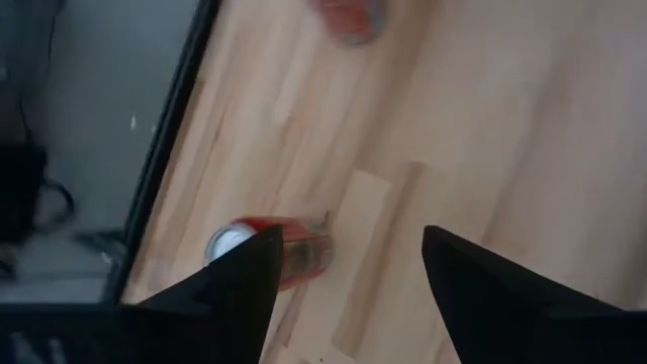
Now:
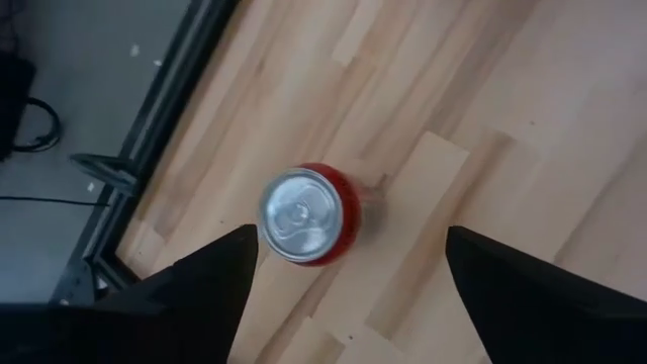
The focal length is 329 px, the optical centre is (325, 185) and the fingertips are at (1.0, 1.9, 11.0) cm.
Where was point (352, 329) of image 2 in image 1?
[321, 351]
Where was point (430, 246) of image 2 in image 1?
[373, 267]
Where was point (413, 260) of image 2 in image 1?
[362, 282]
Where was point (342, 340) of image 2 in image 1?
[314, 363]
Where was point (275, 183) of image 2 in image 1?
[215, 239]
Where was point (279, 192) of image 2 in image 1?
[218, 246]
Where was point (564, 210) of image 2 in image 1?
[474, 220]
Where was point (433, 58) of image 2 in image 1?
[351, 106]
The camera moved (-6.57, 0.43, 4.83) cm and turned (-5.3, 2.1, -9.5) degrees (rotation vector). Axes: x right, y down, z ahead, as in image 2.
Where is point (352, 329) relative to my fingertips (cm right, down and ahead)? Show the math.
In image 1: (321, 351)
Lens distortion: small
With the camera's turn undone = (321, 351) rotated by (5.3, -2.1, 9.5) degrees = (286, 311)
Shift in x = 286 - 352 = -66 px
Pixels from centre = 286 - 325 = -39 px
Depth = (focal length * move right - pixels from centre * move ahead) / shift = (329 * (-6.57) - (-39) * 4.83) / (-66) = (-2161.53 - (-188.37)) / (-66) = -1973.16 / (-66) = 29.9 cm
Right of the camera ≈ 2.4 cm
Down from the camera ≈ 13.2 cm
From the fingertips = (right, down, depth) - fingertips = (2.4, 13.2, 29.9) - (1.0, 1.9, 11.0) = (1.4, 11.3, 18.9) cm
Between the fingers? no
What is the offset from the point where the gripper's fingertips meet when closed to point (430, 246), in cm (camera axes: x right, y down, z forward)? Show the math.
In image 1: (373, 267)
Lens distortion: small
With the camera's turn undone = (373, 267) rotated by (5.3, -2.1, 9.5) degrees = (349, 241)
Shift in x = 349 - 430 = -81 px
Pixels from centre = 349 - 325 = 24 px
Depth = (focal length * move right - pixels from centre * move ahead) / shift = (329 * (-6.57) - 24 * 4.83) / (-81) = (-2161.53 - 115.92) / (-81) = -2277.45 / (-81) = 28.1 cm
Right of the camera = (x - centre x) * depth / focal length = (430 - 325) * 28.1 / 329 = 9.0 cm
Down from the camera = (y - centre y) * depth / focal length = (246 - 185) * 28.1 / 329 = 5.2 cm
From the fingertips = (right, down, depth) - fingertips = (9.0, 5.2, 28.1) - (1.0, 1.9, 11.0) = (8.0, 3.3, 17.1) cm
Between the fingers? no
